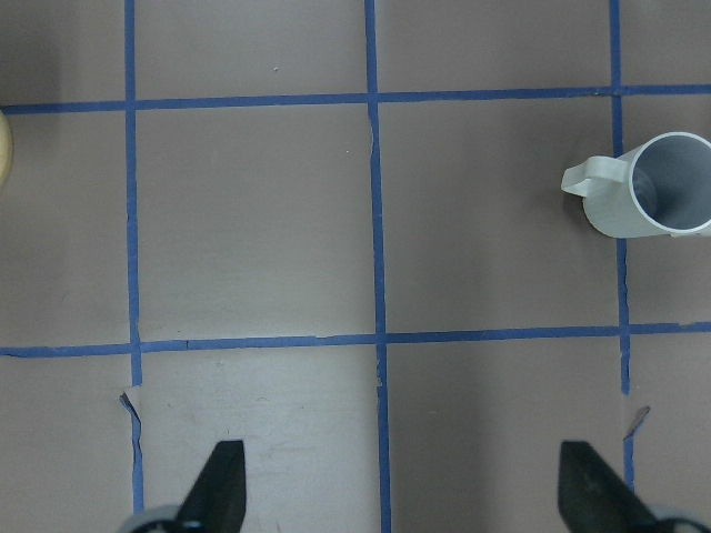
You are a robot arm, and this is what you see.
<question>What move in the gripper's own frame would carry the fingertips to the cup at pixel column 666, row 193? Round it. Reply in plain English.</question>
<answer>To bring the fingertips to the cup at pixel column 666, row 193, the gripper must move 28cm to the right, 9cm up and 34cm forward.</answer>
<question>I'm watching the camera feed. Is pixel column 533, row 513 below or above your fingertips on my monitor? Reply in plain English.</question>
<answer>Pixel column 533, row 513 appears below the fingertips in the photo.</answer>
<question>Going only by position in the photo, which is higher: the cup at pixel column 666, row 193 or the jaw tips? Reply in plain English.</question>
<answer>In the photo, the cup at pixel column 666, row 193 appears higher than the jaw tips.</answer>
